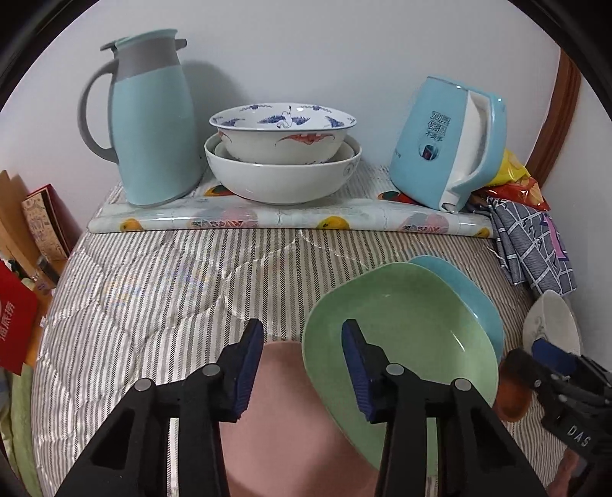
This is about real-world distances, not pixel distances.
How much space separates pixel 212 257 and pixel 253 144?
12.3 centimetres

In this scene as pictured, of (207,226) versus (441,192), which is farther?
(441,192)

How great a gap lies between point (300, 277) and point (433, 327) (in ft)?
0.430

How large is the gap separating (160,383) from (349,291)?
168 mm

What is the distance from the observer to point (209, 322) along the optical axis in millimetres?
189

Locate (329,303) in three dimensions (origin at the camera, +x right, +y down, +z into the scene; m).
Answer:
(0.017, 0.024, 0.148)

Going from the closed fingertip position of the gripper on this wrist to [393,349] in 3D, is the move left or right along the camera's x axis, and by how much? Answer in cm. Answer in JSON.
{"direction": "right", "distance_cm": 6.8}

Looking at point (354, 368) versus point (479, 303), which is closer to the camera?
point (354, 368)

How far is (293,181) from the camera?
21.7 centimetres

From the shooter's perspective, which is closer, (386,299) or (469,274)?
(386,299)

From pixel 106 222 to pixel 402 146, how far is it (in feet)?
1.433

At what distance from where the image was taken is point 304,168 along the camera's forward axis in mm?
202

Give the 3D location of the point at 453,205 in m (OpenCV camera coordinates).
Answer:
(0.223, -0.089, 0.286)

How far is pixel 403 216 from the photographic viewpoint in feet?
0.863

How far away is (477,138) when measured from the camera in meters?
0.200

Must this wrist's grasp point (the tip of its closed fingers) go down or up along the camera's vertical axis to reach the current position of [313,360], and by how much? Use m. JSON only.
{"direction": "down", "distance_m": 0.018}

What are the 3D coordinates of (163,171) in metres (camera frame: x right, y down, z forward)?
(-0.177, -0.121, 0.244)

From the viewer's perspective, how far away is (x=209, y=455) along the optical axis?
0.041 metres

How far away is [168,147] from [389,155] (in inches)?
14.62

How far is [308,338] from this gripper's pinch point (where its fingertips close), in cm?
0.8

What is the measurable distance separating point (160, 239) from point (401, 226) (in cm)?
29.1

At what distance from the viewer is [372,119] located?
0.342m

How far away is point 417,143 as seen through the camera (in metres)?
0.271

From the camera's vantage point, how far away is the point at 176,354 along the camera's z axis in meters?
0.167

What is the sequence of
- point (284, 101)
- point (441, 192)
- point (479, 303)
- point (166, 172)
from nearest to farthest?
point (479, 303) < point (166, 172) < point (441, 192) < point (284, 101)

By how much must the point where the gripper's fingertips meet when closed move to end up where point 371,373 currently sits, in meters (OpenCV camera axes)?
(0.026, 0.004, -0.053)

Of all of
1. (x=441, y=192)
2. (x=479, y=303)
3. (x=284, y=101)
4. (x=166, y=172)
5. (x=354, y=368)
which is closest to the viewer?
(x=354, y=368)
